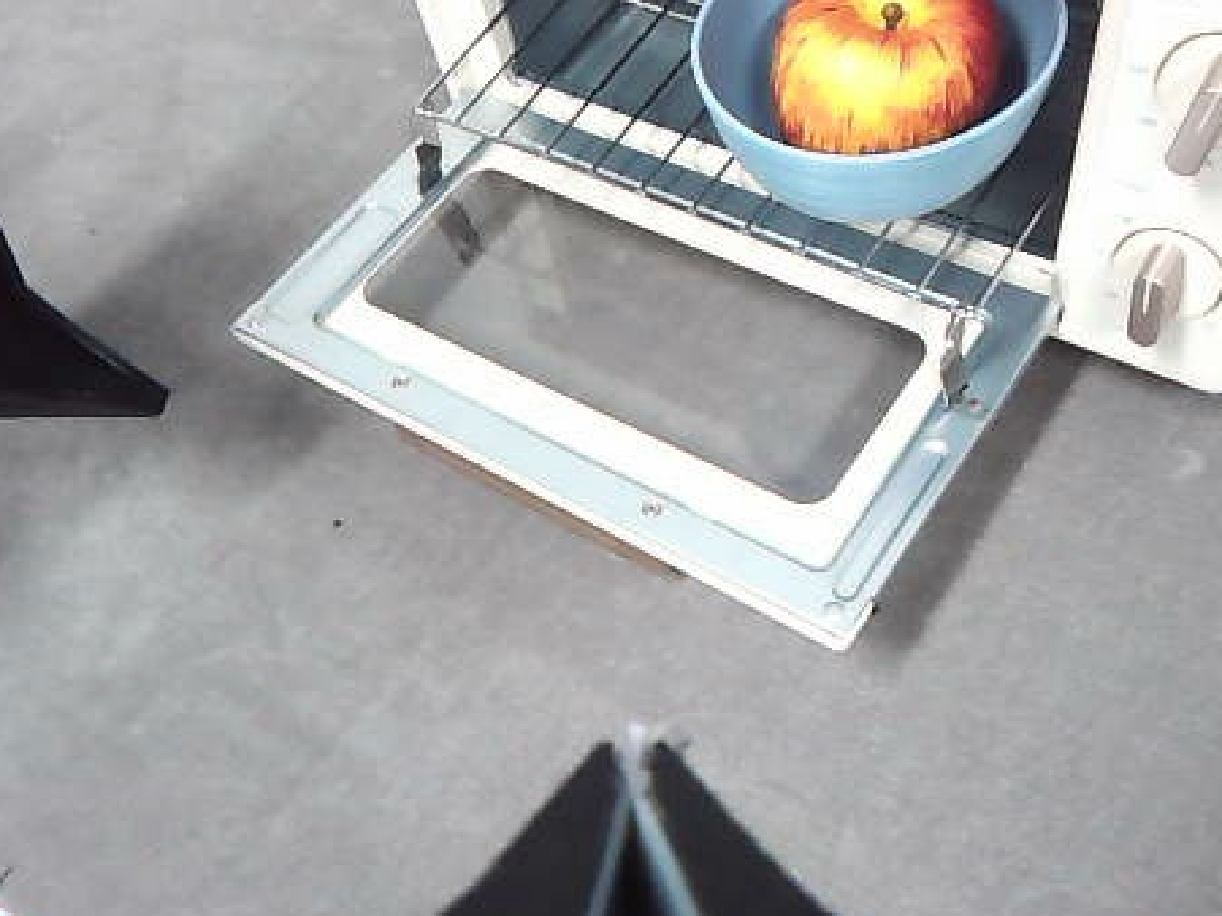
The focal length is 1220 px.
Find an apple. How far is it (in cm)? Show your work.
Position in the image: (895, 36)
Edge pixels: (776, 51), (1001, 51)
Size in the image = 1001 - 776 = 225 px
Real size ≈ 7.0 cm
Depth = focal length · real size / size in the image = 1220 · 7.0 / 225 = 38.0 cm
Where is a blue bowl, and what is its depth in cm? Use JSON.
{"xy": [900, 185], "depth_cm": 38.0}
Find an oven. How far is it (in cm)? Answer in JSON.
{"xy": [743, 383], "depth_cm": 50.9}
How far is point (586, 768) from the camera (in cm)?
12.1
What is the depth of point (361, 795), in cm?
44.0
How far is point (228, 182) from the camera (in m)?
0.616
